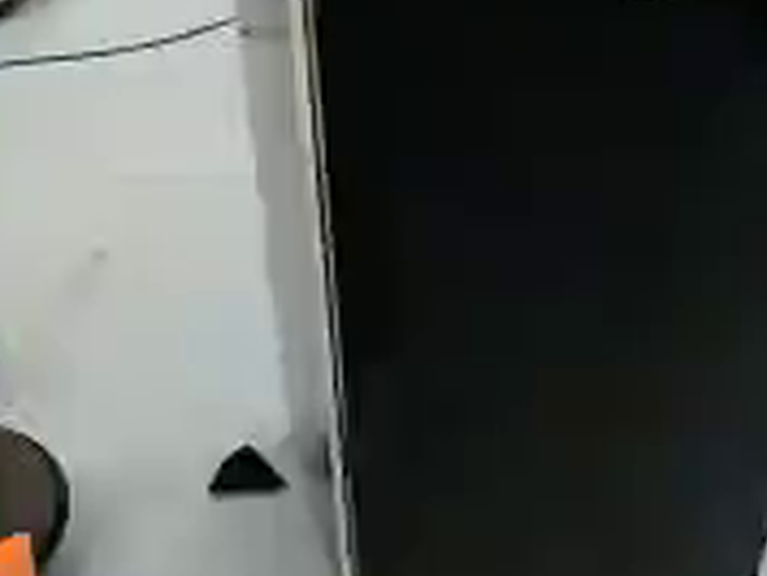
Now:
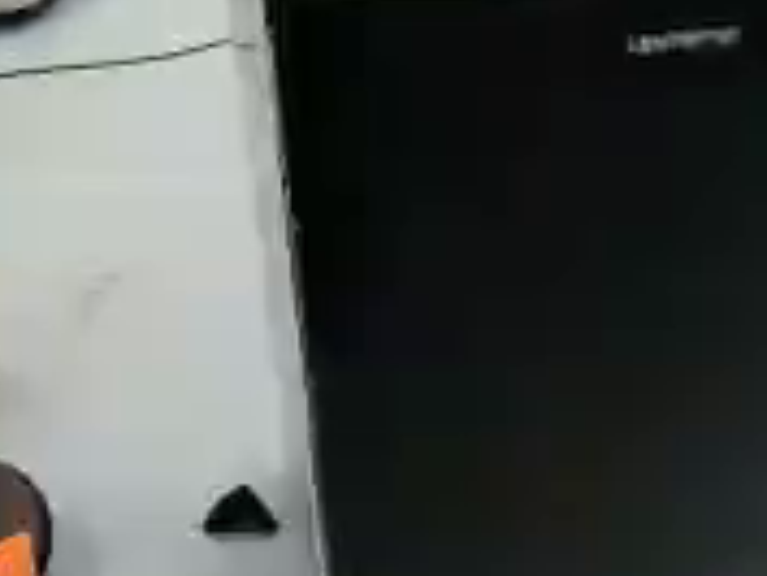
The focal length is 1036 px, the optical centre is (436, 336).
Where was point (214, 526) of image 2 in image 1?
[220, 486]
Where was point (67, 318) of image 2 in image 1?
[61, 297]
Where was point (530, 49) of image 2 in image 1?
out of view
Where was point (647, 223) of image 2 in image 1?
[643, 156]
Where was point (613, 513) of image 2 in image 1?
[611, 439]
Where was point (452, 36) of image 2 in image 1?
out of view
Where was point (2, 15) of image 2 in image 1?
out of view
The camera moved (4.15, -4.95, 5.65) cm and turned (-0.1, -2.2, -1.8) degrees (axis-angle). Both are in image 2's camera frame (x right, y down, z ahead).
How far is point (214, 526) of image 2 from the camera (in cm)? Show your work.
In image 1: (220, 486)
Lens distortion: small
Corrected for the turn = (220, 486) rotated by (0.1, 2.2, 1.8) degrees = (257, 477)
Disparity in y = 477 − 526 = -49 px
Pixels from centre = 477 − 336 = 141 px
Depth = (focal length × move down − pixels from centre × move ahead) / disparity = (1036 × (-4.95) − 141 × 5.65) / (-49) = (-5128.2 − 796.65) / (-49) = -5924.85 / (-49) = 120.9 cm
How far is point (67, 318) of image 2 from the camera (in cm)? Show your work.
In image 1: (61, 297)
Lens distortion: small
Corrected for the turn = (61, 297) rotated by (0.1, 2.2, 1.8) degrees = (107, 285)
Disparity in x = 107 − 67 = 40 px
Pixels from centre = 107 − 436 = -329 px
Depth = (focal length × move right − pixels from centre × move ahead) / disparity = (1036 × 4.15 − (-329) × 5.65) / 40 = (4299.4 − (-1858.85)) / 40 = 6158.25 / 40 = 154.0 cm
